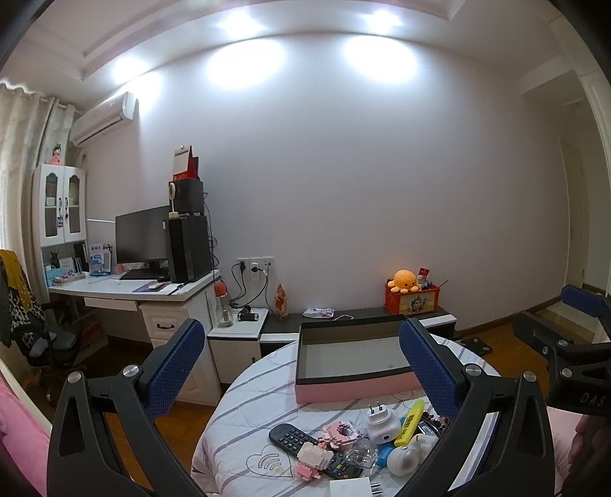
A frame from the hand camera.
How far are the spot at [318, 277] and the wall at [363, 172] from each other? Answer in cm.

It comes to 74.5 centimeters.

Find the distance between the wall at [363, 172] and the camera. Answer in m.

1.426 meters from the camera.

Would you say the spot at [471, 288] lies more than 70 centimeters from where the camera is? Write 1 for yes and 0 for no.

1

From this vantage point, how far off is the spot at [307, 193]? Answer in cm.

It's roughly 145.5 centimeters from the lens.

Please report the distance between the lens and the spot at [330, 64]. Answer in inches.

Depth: 51.9 inches.

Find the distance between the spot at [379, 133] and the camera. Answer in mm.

Maybe 1386 millimeters.

